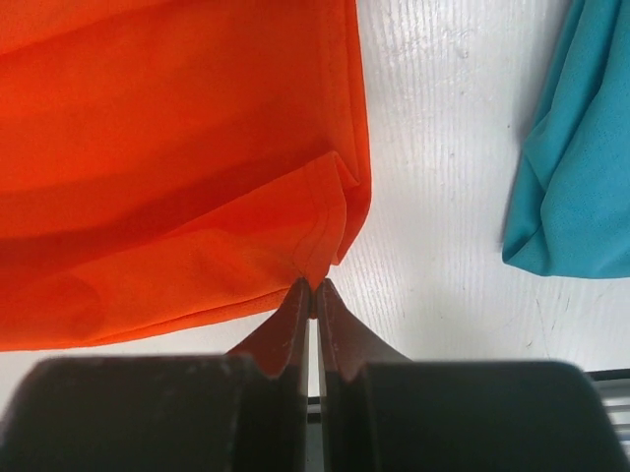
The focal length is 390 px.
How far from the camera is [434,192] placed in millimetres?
227

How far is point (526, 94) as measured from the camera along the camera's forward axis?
0.194m

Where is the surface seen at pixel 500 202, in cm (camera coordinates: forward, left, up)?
(22.8, -11.0, 2.1)

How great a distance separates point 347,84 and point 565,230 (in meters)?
0.139

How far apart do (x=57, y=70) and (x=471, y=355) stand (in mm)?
333

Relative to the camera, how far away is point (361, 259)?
0.844 feet

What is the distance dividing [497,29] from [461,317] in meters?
0.188

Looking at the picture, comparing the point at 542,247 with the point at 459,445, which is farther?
the point at 542,247

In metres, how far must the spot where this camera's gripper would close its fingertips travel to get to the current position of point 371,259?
0.115

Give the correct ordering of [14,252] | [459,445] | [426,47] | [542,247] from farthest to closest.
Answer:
[14,252], [542,247], [426,47], [459,445]

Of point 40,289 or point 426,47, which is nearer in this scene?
point 426,47

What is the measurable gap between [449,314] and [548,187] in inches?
4.72

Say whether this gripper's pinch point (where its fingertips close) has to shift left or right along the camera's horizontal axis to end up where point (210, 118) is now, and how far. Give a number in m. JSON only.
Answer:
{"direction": "left", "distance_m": 0.056}

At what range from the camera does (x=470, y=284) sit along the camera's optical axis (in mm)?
264

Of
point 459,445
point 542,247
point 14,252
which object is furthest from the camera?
point 14,252

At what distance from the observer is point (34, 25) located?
0.186 metres

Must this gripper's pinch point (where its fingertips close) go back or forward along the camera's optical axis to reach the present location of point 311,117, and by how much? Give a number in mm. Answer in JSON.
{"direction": "forward", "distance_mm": 50}

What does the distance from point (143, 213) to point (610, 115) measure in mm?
248

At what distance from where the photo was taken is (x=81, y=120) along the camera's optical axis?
21.1cm

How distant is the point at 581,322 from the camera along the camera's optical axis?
279mm

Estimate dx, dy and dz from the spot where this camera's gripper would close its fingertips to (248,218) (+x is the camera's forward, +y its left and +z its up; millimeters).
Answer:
(70, 37, 28)

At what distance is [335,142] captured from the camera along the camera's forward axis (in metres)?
0.203

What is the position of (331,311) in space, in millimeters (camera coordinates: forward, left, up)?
(106, -4, -20)

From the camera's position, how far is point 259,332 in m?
0.091

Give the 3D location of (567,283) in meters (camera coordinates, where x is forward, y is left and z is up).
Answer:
(0.260, -0.172, -0.032)

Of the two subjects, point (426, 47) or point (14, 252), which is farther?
point (14, 252)
